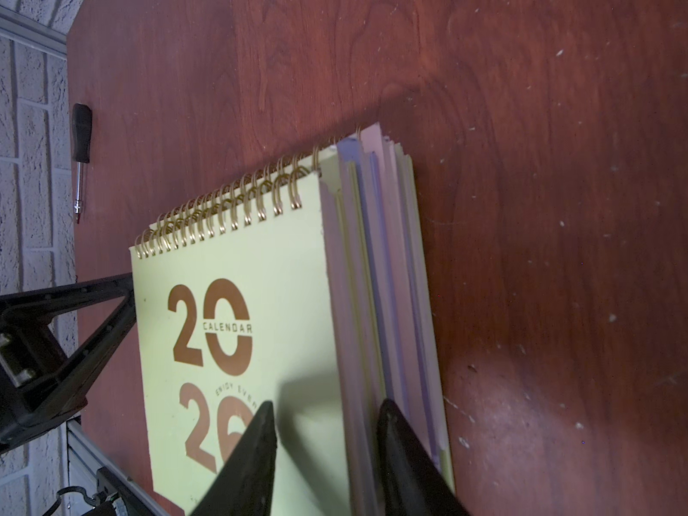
What's the z-distance of the point at (106, 66) from the camera? Reply in plain English.
Answer: The point at (106, 66) sits about 15.3 inches away.
What's the z-distance of the point at (529, 218) from the camera? Reply in plain English.
Answer: The point at (529, 218) sits about 4.8 inches away.
What's the z-distance of the point at (647, 77) from the camera? Reply in plain English.
Answer: The point at (647, 77) sits about 4.1 inches away.
What's the z-distance of the point at (202, 269) from the camera? Reply in plain English.
Answer: The point at (202, 269) sits about 4.6 inches away.
What's the z-distance of the point at (247, 204) from the camera? Reply in plain English.
Answer: The point at (247, 204) sits about 3.8 inches away.
What's the z-distance of the point at (159, 81) from the camera? Reply in plain English.
Answer: The point at (159, 81) sits about 11.6 inches away.
Under 30 inches from the camera, the point at (83, 26)? Yes or no?
Answer: yes
Calculate the distance from the point at (106, 66) to the point at (247, 204). Reply in plain English.
Answer: I get 19.0 inches.
